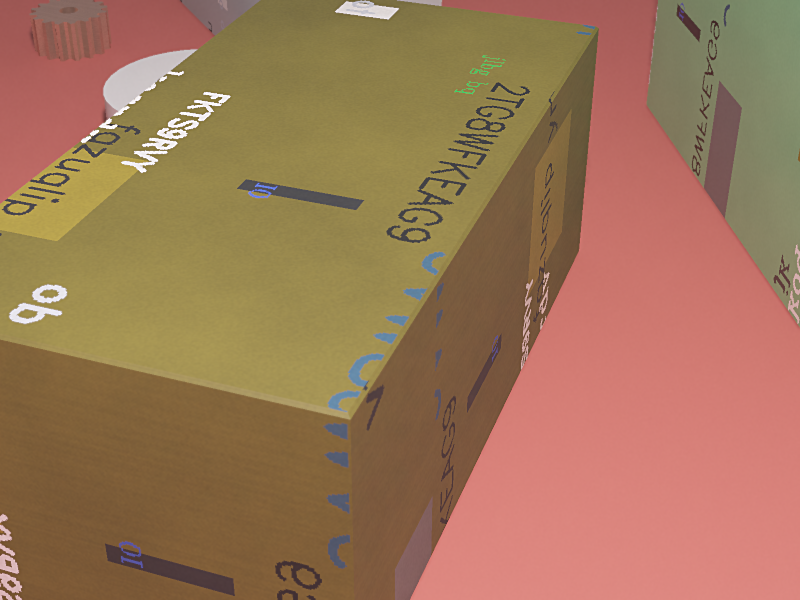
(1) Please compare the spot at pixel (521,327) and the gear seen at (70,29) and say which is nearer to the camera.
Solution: The spot at pixel (521,327).
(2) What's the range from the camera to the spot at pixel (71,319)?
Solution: 25.3 cm.
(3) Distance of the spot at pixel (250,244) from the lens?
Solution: 27.7 cm.
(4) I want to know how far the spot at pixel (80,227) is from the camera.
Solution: 28.3 cm.
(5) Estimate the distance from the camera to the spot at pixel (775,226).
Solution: 39.9 cm.
